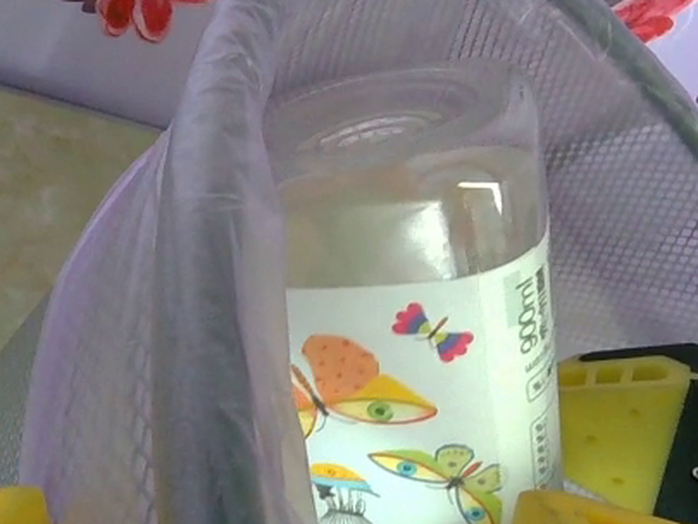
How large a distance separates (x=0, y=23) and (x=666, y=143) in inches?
13.17

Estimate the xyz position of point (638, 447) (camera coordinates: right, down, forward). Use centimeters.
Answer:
(9.0, 5.8, 22.3)

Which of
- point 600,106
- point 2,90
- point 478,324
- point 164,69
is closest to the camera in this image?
point 478,324

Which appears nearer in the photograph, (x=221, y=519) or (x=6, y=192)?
(x=221, y=519)

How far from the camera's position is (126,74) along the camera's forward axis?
41.8cm

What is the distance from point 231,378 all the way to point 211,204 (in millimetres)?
24

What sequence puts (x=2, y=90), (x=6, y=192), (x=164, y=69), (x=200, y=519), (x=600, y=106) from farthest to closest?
(x=164, y=69) → (x=2, y=90) → (x=6, y=192) → (x=600, y=106) → (x=200, y=519)

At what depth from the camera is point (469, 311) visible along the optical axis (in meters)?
0.134

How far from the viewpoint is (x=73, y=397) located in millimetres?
96

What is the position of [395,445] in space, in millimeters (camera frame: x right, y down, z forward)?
(10, 41, 152)

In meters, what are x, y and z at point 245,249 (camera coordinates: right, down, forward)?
(-0.014, -0.002, 0.092)

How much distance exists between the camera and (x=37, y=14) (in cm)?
35.9

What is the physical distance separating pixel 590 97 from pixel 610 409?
3.89 inches

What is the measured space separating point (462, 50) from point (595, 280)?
0.373ft

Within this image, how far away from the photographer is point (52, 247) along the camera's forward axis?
35.9cm

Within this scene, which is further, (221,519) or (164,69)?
(164,69)

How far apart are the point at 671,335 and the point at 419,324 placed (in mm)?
162

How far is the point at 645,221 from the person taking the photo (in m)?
0.249

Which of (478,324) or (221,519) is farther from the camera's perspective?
(478,324)

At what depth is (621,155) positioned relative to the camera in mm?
240

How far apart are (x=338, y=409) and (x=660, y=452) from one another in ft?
0.406

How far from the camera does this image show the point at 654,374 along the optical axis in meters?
0.222

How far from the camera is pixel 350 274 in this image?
0.438 feet
